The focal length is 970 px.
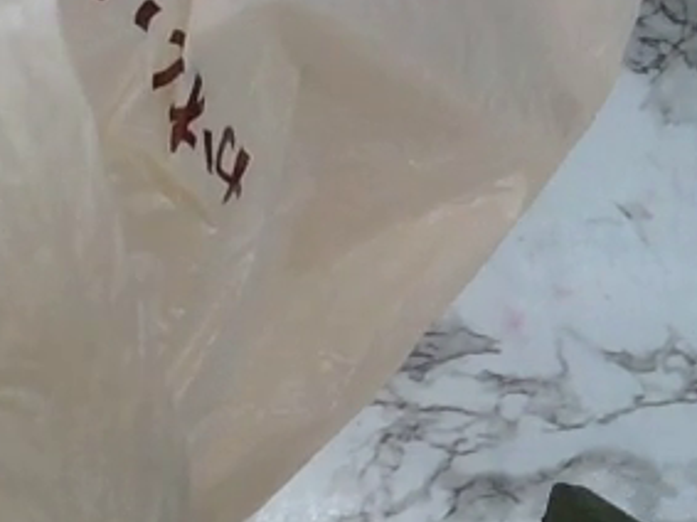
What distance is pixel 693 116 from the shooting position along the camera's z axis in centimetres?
34.5

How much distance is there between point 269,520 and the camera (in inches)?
12.04

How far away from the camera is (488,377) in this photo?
32.6cm

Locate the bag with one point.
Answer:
[25, 232]

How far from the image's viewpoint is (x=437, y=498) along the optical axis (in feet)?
1.055

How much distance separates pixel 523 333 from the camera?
1.080 ft
